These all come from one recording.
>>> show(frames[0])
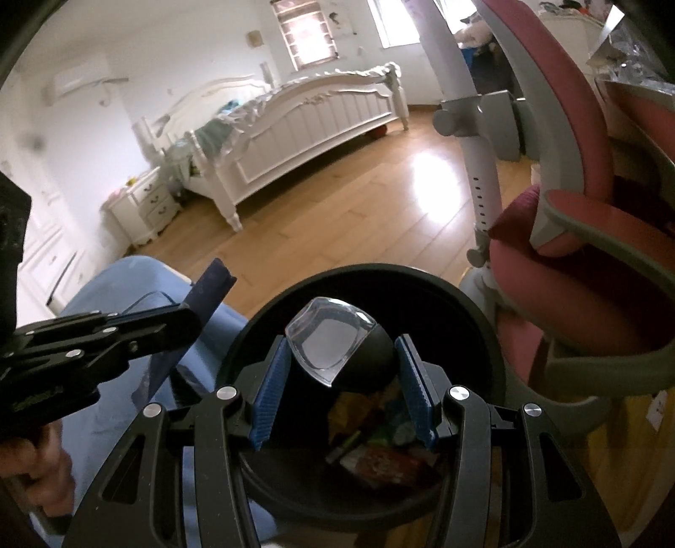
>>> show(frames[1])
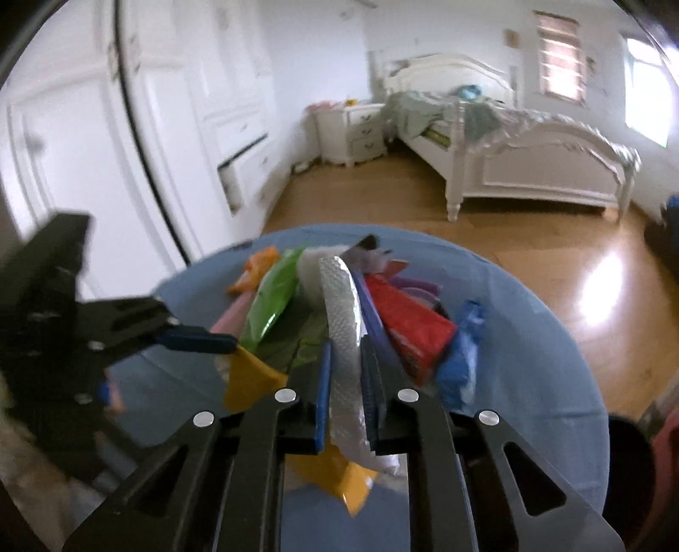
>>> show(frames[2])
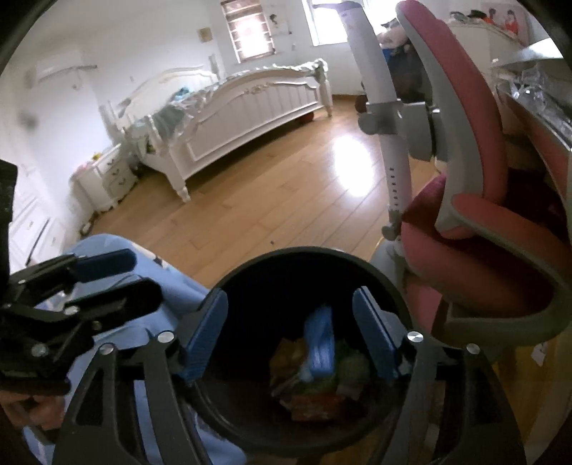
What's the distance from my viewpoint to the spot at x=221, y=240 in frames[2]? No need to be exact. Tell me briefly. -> Roughly 1076 mm from the viewpoint.
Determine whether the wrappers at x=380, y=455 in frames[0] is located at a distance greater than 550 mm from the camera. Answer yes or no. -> no
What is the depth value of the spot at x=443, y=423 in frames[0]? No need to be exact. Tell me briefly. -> Looks like 66 mm.
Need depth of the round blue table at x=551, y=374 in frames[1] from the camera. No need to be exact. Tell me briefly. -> Around 166 mm.
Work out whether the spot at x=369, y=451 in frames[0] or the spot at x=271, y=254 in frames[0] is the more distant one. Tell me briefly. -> The spot at x=271, y=254 in frames[0], by depth.
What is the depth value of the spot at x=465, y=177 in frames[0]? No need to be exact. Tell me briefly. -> Roughly 1234 mm from the viewpoint.
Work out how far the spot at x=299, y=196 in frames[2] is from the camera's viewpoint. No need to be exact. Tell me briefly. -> Roughly 1185 mm.
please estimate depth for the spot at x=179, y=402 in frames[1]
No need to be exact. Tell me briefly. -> About 202 mm.
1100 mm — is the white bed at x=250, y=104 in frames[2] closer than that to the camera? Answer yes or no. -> no
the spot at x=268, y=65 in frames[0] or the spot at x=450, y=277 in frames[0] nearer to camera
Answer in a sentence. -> I'd say the spot at x=450, y=277 in frames[0].
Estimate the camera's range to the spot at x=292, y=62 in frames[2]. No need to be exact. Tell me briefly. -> 2777 mm from the camera.
